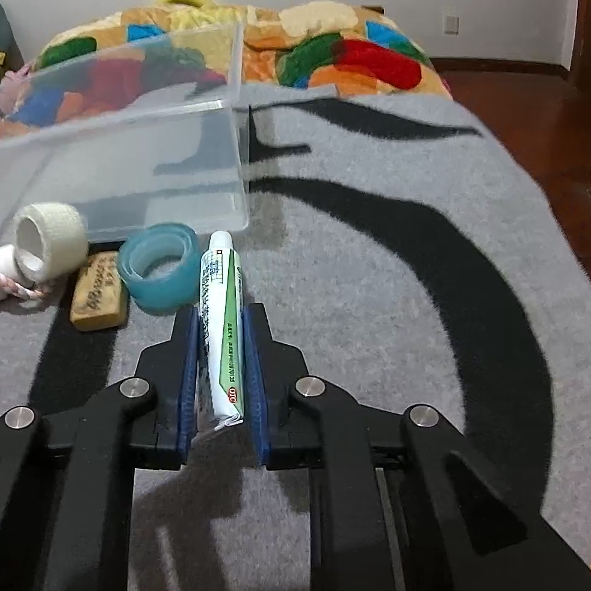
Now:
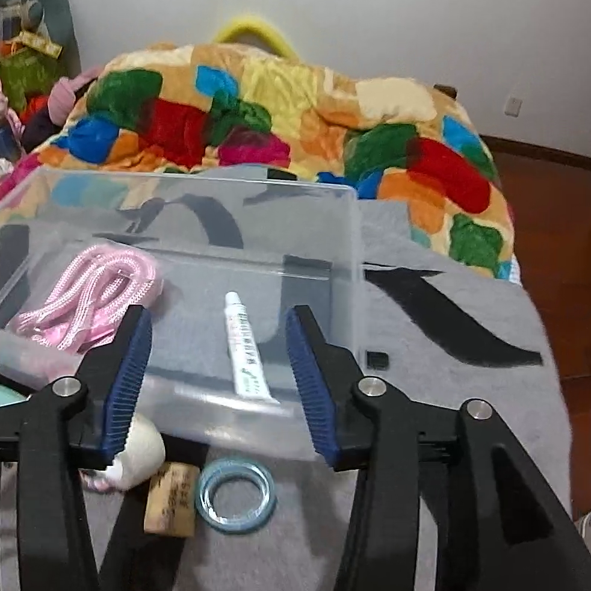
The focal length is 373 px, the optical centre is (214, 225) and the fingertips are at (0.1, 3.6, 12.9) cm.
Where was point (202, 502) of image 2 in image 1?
[126, 272]
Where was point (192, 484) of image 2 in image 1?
[117, 261]
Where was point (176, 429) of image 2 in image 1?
[105, 232]
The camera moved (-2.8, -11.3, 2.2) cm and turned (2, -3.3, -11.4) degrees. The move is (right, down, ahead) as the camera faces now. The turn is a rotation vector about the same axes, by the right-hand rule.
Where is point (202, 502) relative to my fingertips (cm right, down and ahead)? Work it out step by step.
In image 1: (126, 272)
Lens distortion: too large to triangulate
Depth ≈ 14.2 cm
Right of the camera ≈ -0.6 cm
Down from the camera ≈ 13.3 cm
Offset = (right, down, depth) - fingertips = (-0.6, 13.3, 14.2) - (0.1, 3.6, 12.9) = (-0.7, 9.7, 1.3) cm
Is that point where the fingertips would close? no
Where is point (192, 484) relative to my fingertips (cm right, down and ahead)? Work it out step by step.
In image 1: (117, 261)
Lens distortion: too large to triangulate
Depth ≈ 15.2 cm
Right of the camera ≈ -1.1 cm
Down from the camera ≈ 12.9 cm
Offset = (right, down, depth) - fingertips = (-1.1, 12.9, 15.2) - (0.1, 3.6, 12.9) = (-1.2, 9.3, 2.3) cm
Is that point where the fingertips would close? no
